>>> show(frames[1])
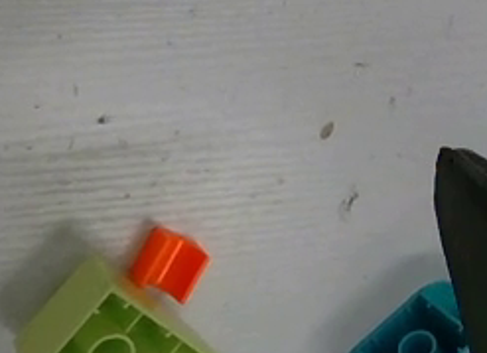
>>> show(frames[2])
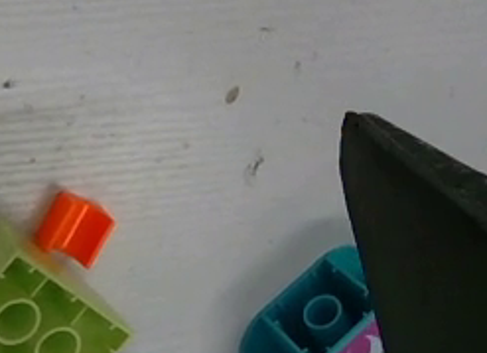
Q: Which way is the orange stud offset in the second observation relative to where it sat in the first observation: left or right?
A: left
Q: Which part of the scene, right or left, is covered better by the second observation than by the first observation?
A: right
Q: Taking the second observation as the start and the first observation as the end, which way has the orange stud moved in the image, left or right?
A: right
